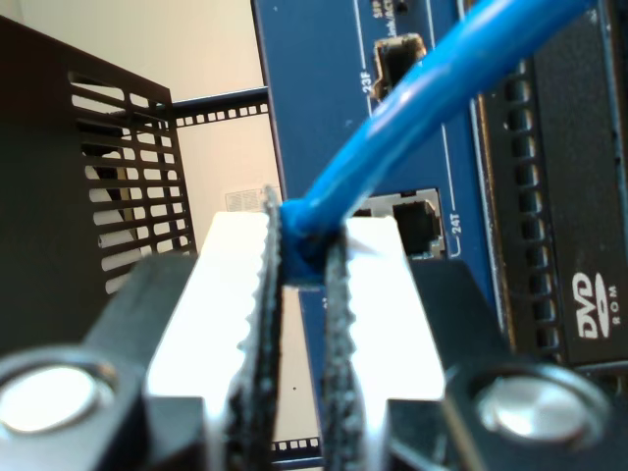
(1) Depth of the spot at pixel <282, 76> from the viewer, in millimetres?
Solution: 140mm
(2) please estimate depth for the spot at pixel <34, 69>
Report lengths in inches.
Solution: 13.6in
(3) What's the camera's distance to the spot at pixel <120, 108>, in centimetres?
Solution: 47.6cm
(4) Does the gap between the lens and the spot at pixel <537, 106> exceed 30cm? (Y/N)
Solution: N
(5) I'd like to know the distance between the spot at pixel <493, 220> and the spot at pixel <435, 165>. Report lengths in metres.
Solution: 0.018m
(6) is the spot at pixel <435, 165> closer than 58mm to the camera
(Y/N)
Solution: N
